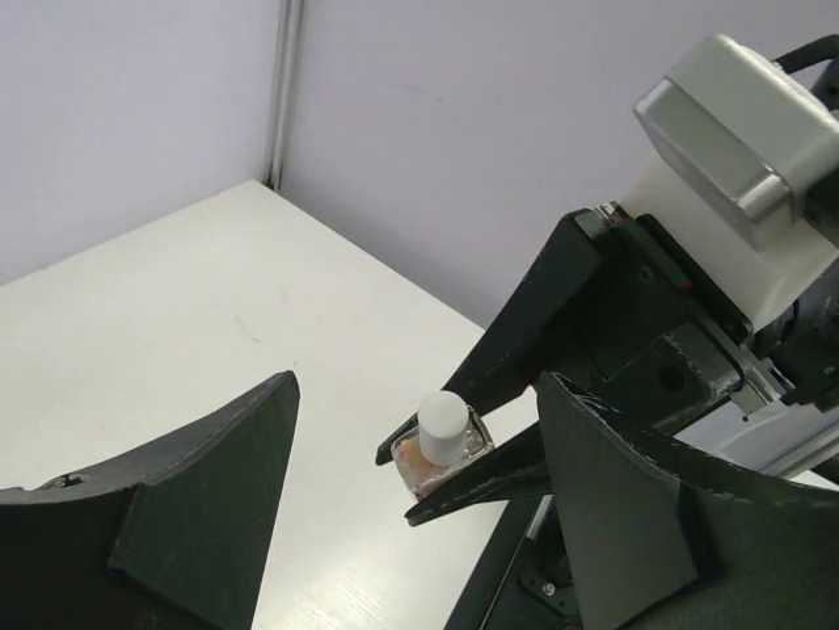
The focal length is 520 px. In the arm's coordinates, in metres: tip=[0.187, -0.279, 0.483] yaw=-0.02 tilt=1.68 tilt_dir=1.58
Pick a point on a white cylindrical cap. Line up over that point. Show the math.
White cylindrical cap: pixel (443, 412)
Where the gripper would land: below the image
Offset right in the image ~ 0.015 m
Offset up in the image ~ 0.006 m
Image right, in the arm's axes = (cos(yaw), sin(yaw)) = (cos(-0.02), sin(-0.02)) = (1.000, -0.020)
Image up, in the arm's axes = (-sin(yaw), cos(yaw)) = (0.020, 1.000)
Move = offset right * image right + offset up * image up = 0.015 * (1.000, -0.020) + 0.006 * (0.020, 1.000) = (0.015, 0.006) m
Goal = tip + move = (0.187, -0.279) + (0.015, 0.006) = (0.202, -0.273) m
Distance to move = sqrt(0.015**2 + 0.006**2) = 0.016 m
Already lined up (within 0.02 m)? 0.016 < 0.02, so yes
